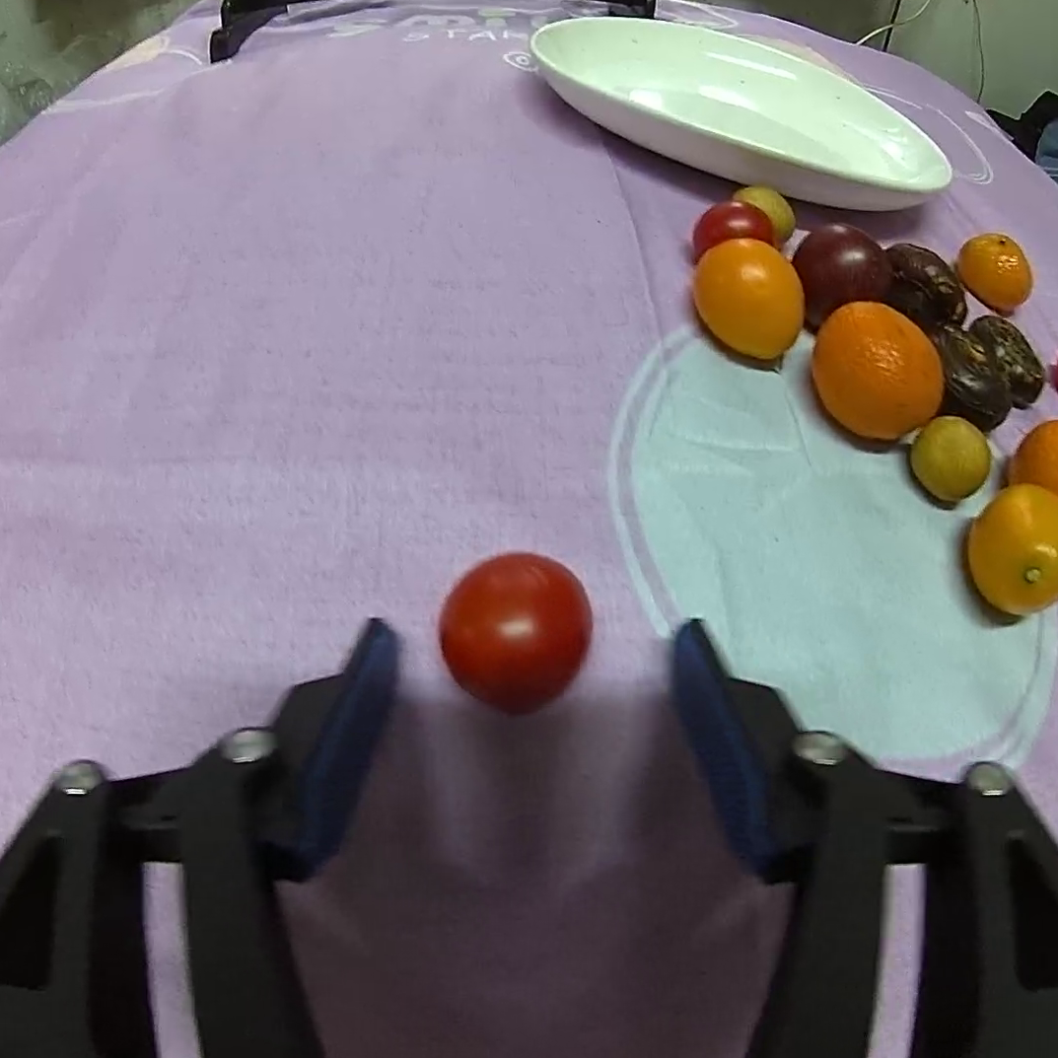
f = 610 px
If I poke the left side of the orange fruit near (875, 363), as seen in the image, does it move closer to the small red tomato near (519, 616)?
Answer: no
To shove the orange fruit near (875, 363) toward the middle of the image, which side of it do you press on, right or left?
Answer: right
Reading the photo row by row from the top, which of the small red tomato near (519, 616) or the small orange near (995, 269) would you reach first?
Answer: the small orange
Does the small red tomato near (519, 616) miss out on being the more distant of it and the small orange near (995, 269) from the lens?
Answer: yes
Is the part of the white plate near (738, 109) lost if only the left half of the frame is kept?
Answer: yes
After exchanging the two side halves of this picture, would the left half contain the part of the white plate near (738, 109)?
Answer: yes
